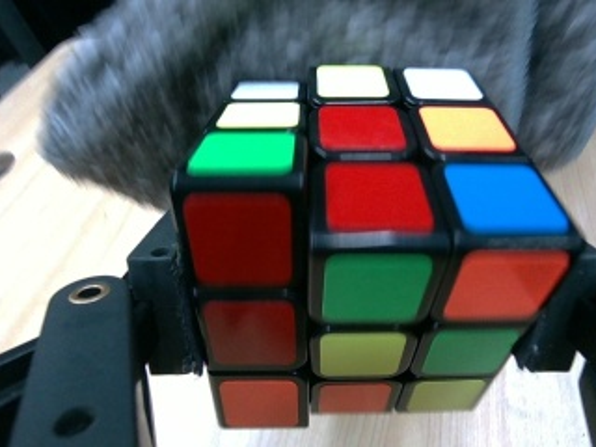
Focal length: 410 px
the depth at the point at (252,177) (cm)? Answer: About 6.1 centimetres from the camera.
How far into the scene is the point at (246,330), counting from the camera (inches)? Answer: Approximately 3.0 inches.
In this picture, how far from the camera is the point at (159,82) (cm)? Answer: Its depth is about 10.0 centimetres.
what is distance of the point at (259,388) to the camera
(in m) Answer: That's 0.088 metres.
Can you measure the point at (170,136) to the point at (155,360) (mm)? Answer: Around 58 millimetres, point to point.
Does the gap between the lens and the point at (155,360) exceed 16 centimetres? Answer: Nope.
